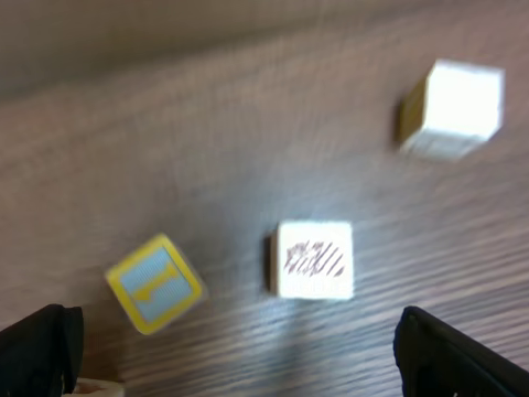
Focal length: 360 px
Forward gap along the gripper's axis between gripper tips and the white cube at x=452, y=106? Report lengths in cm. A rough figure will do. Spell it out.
Nine centimetres
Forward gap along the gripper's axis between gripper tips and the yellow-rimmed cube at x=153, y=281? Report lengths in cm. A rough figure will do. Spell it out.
Four centimetres
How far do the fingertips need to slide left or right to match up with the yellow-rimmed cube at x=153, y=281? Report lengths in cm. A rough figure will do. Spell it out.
Left: three centimetres
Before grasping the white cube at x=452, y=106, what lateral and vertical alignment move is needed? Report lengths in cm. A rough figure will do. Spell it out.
Right: ten centimetres and up: four centimetres
